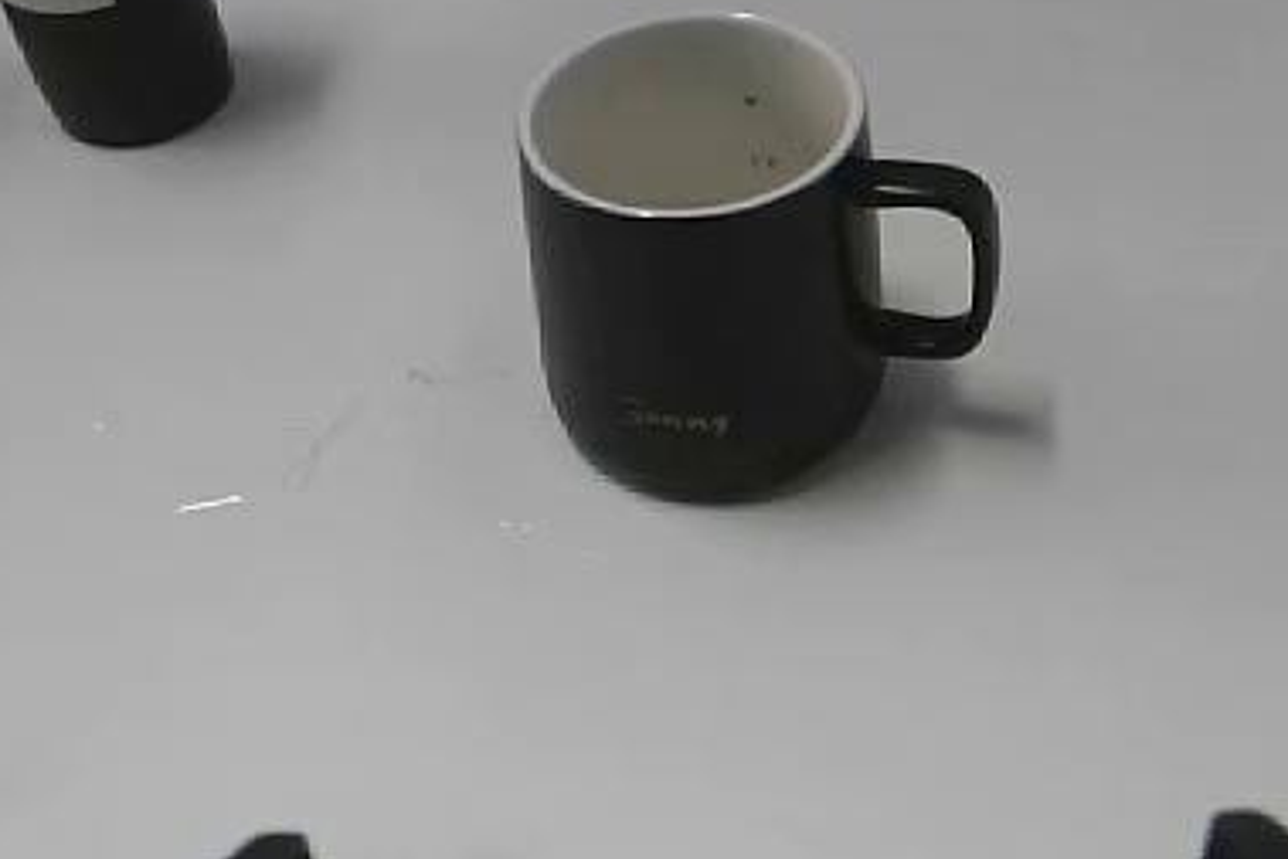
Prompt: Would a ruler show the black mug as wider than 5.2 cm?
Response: yes

